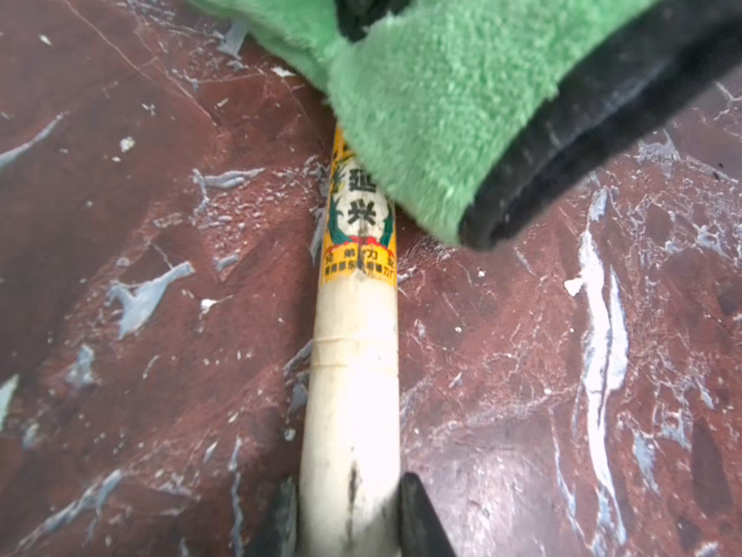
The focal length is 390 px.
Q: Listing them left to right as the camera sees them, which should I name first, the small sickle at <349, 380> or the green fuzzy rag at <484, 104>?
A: the small sickle
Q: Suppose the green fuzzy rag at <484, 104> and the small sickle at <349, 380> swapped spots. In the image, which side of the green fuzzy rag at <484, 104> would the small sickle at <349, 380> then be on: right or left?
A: right
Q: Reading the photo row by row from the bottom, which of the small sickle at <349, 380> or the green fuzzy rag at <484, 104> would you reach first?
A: the small sickle
